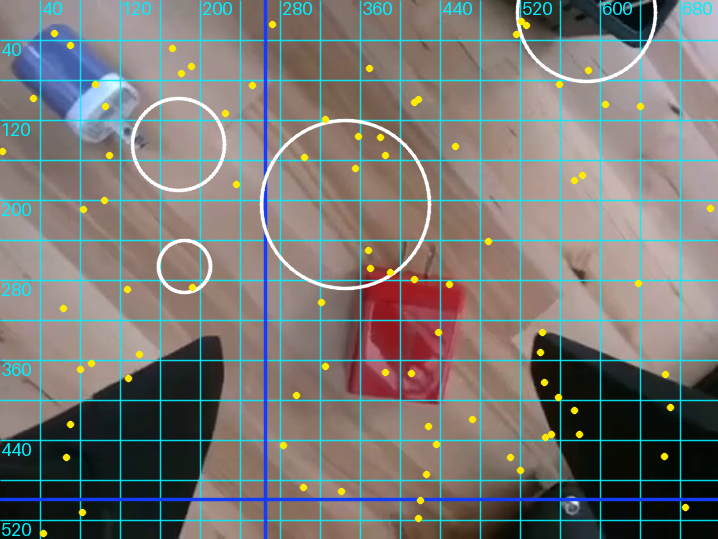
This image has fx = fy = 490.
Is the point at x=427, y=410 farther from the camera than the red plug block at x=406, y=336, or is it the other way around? The point at x=427, y=410.
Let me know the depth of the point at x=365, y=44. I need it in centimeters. 21.8 centimetres.
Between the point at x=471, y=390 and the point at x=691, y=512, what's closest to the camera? The point at x=691, y=512.
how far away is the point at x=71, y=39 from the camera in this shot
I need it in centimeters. 18.4 centimetres.
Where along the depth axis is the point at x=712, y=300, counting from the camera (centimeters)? 25.5 centimetres.
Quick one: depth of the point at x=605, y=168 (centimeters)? 23.8 centimetres.
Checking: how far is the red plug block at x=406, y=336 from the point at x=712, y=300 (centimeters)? 16.8 centimetres.
